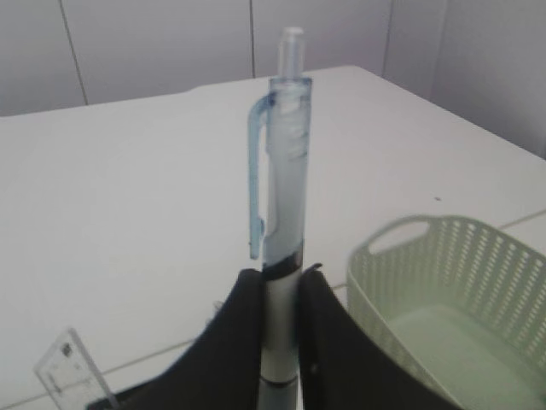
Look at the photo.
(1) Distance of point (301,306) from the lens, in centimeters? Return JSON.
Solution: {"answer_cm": 10.3}
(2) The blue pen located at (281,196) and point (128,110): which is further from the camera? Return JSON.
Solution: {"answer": "point (128,110)"}
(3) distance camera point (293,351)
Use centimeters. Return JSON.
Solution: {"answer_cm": 11.1}
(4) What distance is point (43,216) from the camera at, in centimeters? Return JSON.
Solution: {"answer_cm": 50.8}
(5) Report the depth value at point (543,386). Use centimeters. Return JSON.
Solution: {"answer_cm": 33.2}
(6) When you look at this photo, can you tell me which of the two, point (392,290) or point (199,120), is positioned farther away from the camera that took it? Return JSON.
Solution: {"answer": "point (199,120)"}
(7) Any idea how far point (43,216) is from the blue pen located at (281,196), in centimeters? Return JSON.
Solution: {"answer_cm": 49.5}
